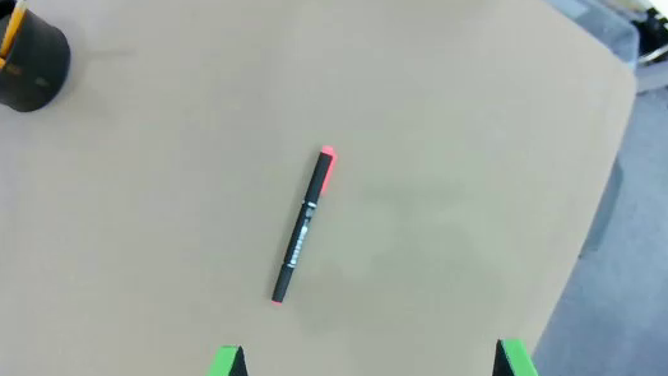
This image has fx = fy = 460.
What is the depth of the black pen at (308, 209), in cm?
37.3
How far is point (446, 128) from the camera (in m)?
0.395
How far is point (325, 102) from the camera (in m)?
0.375
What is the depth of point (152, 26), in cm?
34.4
